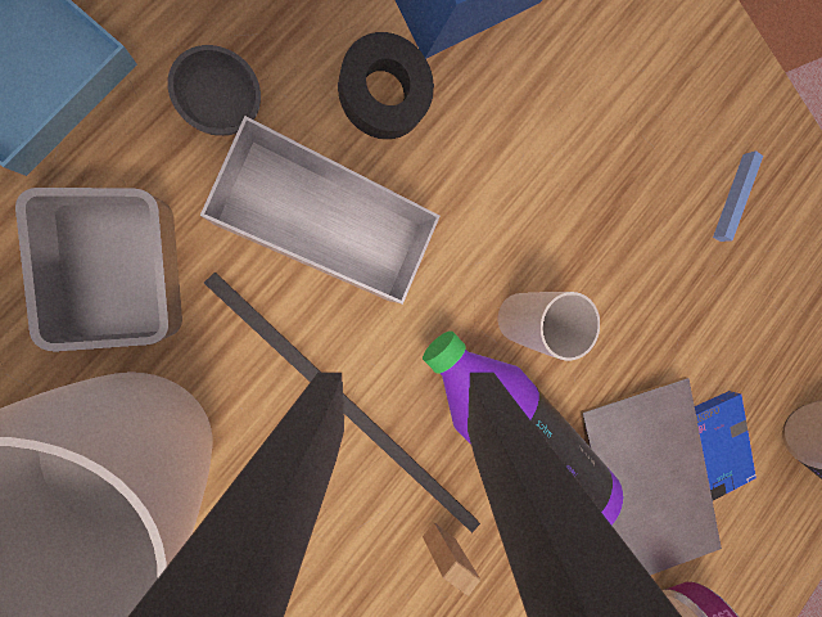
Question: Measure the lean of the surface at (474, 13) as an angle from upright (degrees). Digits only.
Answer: 0

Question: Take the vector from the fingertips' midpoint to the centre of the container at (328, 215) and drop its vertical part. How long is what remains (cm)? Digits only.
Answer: 8.4

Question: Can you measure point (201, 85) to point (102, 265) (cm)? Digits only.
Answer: 13.5

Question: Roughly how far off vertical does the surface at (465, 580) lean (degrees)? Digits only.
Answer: 89

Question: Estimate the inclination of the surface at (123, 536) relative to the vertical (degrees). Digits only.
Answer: 7

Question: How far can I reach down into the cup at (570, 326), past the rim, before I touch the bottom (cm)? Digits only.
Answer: 6.3

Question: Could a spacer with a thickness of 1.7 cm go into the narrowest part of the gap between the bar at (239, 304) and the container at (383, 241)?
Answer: yes

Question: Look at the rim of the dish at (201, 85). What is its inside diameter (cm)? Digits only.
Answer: 4.9

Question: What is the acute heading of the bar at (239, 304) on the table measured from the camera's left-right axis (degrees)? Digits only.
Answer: 46

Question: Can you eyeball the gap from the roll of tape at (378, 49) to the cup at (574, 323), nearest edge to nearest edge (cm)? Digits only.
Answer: 15.2

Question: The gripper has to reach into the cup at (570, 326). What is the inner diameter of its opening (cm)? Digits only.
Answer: 4.4

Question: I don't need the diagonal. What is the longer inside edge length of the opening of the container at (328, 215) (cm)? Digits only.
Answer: 13.1

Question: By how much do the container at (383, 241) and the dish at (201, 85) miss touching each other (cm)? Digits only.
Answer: 0.4

